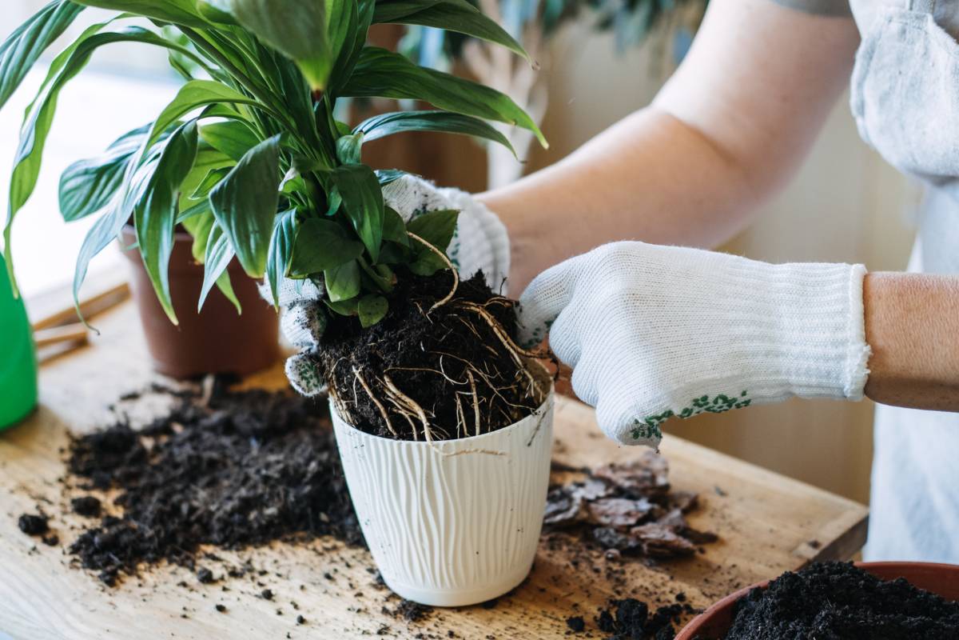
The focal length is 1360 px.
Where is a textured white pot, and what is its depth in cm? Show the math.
Pixel: (451, 506)
Edge pixels: (356, 513), (545, 503)
Span in pixels = sqrt((545 - 356)^2 + (513 - 503)^2) = 189 px
Actual span ≈ 9.6 cm
Distance = focal length * actual span / span in pixels = 1360 * 9.6 / 189 = 69.1 cm
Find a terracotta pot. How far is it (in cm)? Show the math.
Pixel: (206, 327)
Edge pixels: (124, 254), (272, 364)
Span in pixels = sqrt((272 - 124)^2 + (364 - 254)^2) = 184 px
Actual span ≈ 12.8 cm
Distance = focal length * actual span / span in pixels = 1360 * 12.8 / 184 = 94.6 cm
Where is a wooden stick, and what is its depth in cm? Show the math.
Pixel: (85, 307)
Edge pixels: (33, 327), (129, 290)
Span in pixels = sqrt((129 - 33)^2 + (327 - 290)^2) = 103 px
Actual span ≈ 8.0 cm
Distance = focal length * actual span / span in pixels = 1360 * 8.0 / 103 = 105.6 cm
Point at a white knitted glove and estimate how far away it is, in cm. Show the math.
Pixel: (695, 331)
Edge pixels: (519, 328), (862, 337)
Span in pixels = sqrt((862 - 519)^2 + (337 - 328)^2) = 343 px
Actual span ≈ 16.5 cm
Distance = focal length * actual span / span in pixels = 1360 * 16.5 / 343 = 65.4 cm
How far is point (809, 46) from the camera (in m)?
0.807
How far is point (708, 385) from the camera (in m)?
0.651
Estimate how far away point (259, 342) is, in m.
0.959
